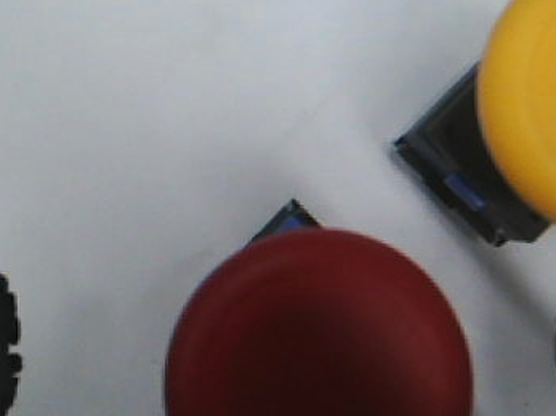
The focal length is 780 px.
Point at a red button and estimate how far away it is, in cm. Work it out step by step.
Position in the image: (318, 389)
Opposite edges: (165, 385), (471, 385)
Apparent span = 471 - 165 = 306 px
Physical span ≈ 3.8 cm
Depth = focal length · physical span / apparent span = 780 · 3.8 / 306 = 9.7 cm
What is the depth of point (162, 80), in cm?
17.4
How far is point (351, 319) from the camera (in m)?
0.097
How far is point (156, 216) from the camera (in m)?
0.172
